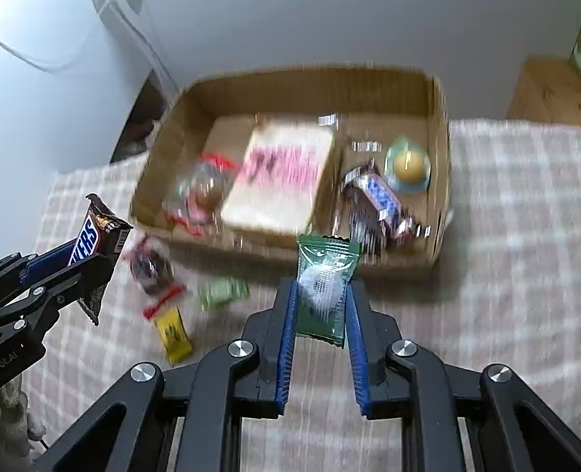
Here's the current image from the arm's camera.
How far from the camera would you say the tabletop at (520, 241) is? Tell me briefly. Depth: 21.4 cm.
Which one's further back, point (554, 377) or point (236, 59)? Tell me briefly. point (236, 59)
Which has more distance from the camera: point (480, 71) or the green candy at (325, 288)? Answer in a sentence. Point (480, 71), it's more distant.
Give me the range from the camera to point (188, 80). Tell me briefly. Roughly 76.5 cm from the viewpoint.
Estimate the true distance between the tabletop at (520, 241) and the green candy at (325, 288). Tell me briefly. About 19.9 cm apart.
How far off is point (236, 59) from point (278, 421)? Tell me briefly. approx 75.7 cm
